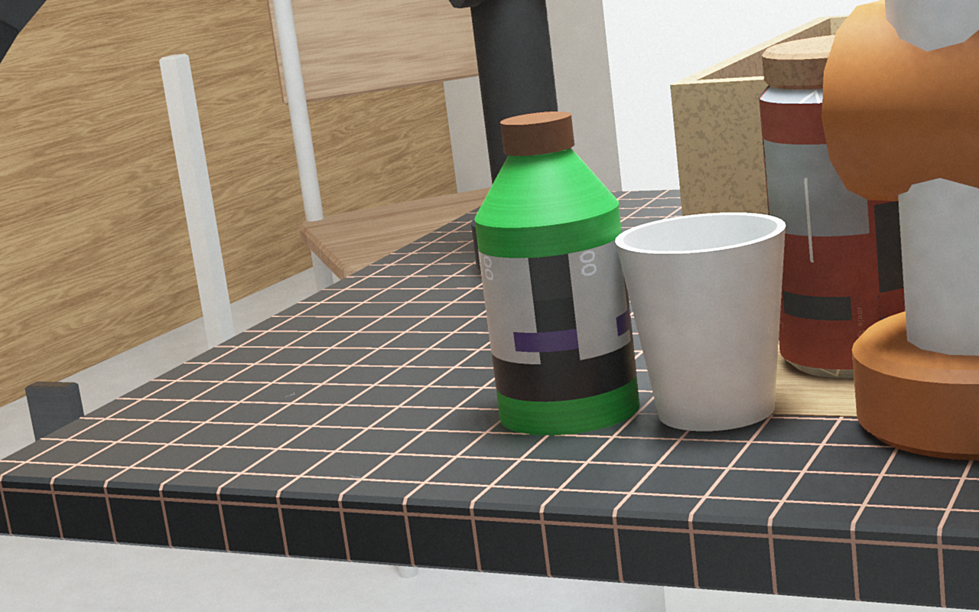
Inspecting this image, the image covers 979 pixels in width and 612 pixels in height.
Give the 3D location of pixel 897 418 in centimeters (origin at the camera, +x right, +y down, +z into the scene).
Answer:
(15.3, 4.2, 62.1)

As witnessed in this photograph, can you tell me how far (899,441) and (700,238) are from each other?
134mm

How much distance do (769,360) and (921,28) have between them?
0.152 meters

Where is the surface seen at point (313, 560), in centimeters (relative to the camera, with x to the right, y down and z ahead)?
(-26.1, 37.9, 246.2)

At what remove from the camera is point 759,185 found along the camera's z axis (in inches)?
31.69

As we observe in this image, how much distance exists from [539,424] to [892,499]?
16.6 cm

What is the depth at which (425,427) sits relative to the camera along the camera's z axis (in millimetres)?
728

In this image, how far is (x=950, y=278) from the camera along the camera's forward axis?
0.613 meters

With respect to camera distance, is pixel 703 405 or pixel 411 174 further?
pixel 411 174

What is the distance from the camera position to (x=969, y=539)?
0.551 m

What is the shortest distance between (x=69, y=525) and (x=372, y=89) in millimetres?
1920

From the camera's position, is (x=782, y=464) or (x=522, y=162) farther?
(x=522, y=162)

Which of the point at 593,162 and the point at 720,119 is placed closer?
the point at 720,119

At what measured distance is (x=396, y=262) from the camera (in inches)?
41.68

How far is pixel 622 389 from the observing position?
2.298 feet

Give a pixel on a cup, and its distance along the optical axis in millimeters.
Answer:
(707,314), 656 millimeters

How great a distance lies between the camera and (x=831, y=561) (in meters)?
0.575

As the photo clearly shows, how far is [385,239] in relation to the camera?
2.392 metres
